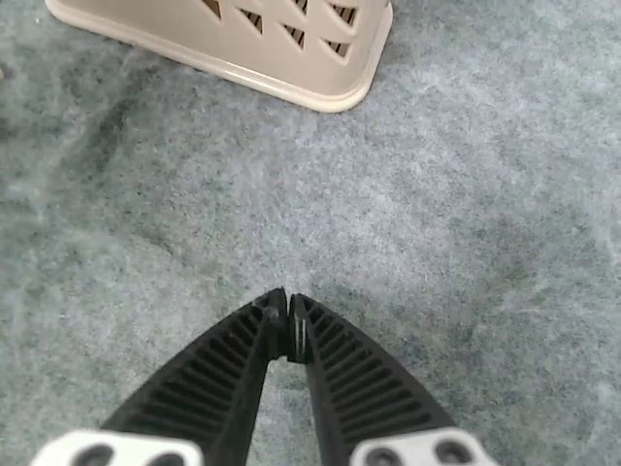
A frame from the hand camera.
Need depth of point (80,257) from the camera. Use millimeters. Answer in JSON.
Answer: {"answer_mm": 155}
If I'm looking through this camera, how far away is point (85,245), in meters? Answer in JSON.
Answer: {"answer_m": 0.157}
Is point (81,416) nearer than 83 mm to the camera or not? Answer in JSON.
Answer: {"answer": false}
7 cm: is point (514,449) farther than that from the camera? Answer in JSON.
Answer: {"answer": true}
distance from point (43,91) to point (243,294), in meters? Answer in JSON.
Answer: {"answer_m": 0.114}
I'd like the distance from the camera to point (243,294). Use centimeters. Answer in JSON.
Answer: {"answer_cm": 15.7}
